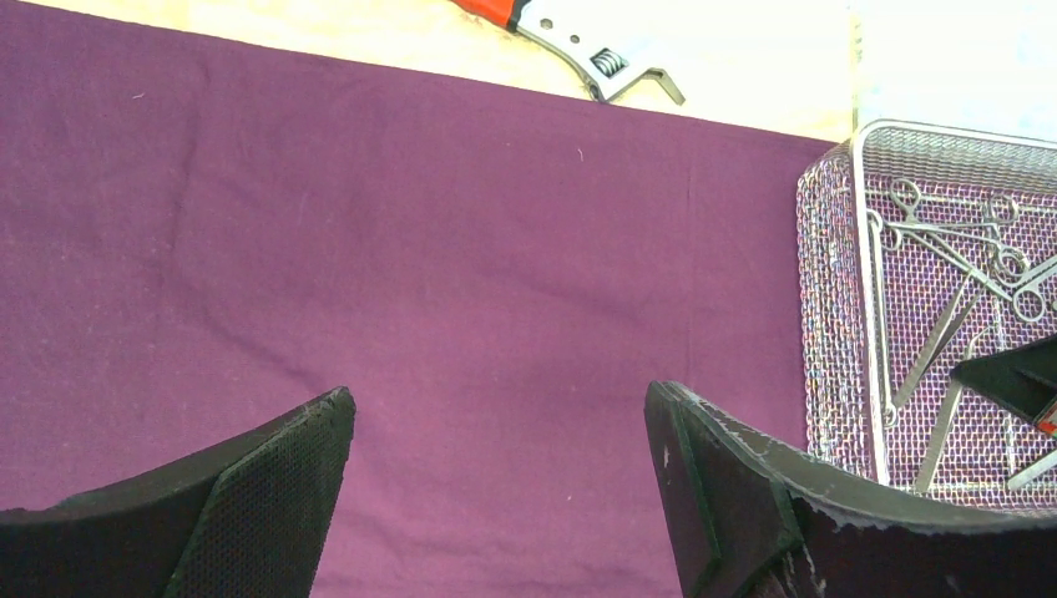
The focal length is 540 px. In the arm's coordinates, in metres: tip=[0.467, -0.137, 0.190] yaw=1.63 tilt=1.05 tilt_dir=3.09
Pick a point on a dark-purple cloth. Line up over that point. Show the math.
Dark-purple cloth: pixel (298, 223)
Spot straight below the gripper: (467, 400)
Offset right in the picture ≈ -0.100 m
Offset up in the picture ≈ 0.099 m
Picture right, in the arm's axes = (cos(yaw), sin(yaw)) = (cos(1.63), sin(1.63)) = (-0.059, 0.998)
Picture up, in the arm's axes = (-sin(yaw), cos(yaw)) = (-0.998, -0.059)
Move = offset right × picture right + offset up × picture up = -0.100 × (-0.059, 0.998) + 0.099 × (-0.998, -0.059) = (-0.093, -0.106) m
New position = tip + move = (0.467, -0.137) + (-0.093, -0.106) = (0.374, -0.243) m
Distance to move = √((-0.093)² + (-0.106)²) = 0.141 m
Lined up already (within 0.02 m)? 0.141 ≥ 0.02, so no
